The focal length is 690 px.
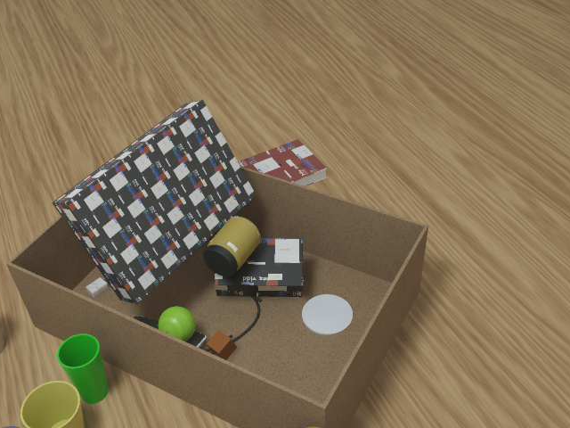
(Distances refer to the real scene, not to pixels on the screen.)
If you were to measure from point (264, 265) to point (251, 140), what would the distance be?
49.8 centimetres

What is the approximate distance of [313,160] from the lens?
155.9 centimetres

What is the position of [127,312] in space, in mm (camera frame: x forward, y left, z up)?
(1285, 294, -184)

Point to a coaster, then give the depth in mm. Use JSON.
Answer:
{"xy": [327, 315], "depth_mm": 1257}

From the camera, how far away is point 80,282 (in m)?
1.346

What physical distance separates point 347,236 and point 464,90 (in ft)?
2.316

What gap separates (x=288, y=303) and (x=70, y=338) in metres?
0.397

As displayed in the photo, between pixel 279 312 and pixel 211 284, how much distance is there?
0.150 meters

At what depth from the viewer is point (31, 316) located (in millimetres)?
1246

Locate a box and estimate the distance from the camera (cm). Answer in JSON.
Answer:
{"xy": [157, 201], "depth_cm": 115.3}

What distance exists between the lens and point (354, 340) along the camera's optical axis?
3.998 ft

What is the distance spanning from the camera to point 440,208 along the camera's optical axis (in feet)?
4.813

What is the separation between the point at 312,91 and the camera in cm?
182.2

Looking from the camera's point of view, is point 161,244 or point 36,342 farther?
point 36,342

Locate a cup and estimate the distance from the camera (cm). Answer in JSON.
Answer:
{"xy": [87, 374], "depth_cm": 108.1}

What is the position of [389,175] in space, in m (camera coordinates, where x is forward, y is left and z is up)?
(1.554, -0.234, 0.087)

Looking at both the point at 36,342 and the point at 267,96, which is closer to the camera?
the point at 36,342

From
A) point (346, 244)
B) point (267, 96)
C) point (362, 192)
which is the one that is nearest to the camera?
point (346, 244)

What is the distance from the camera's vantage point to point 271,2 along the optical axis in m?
2.220

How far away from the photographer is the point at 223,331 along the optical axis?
4.081 ft
